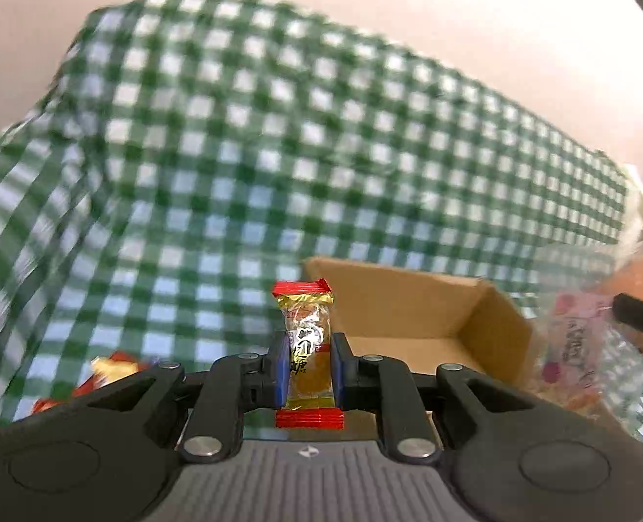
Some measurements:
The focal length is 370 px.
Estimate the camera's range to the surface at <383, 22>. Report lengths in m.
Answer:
0.641m
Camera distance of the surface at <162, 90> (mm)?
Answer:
460mm
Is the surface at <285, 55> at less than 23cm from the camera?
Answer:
no
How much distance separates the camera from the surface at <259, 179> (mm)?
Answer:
542mm
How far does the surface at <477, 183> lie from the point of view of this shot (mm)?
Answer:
671mm
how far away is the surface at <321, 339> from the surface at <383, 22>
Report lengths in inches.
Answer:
29.3in
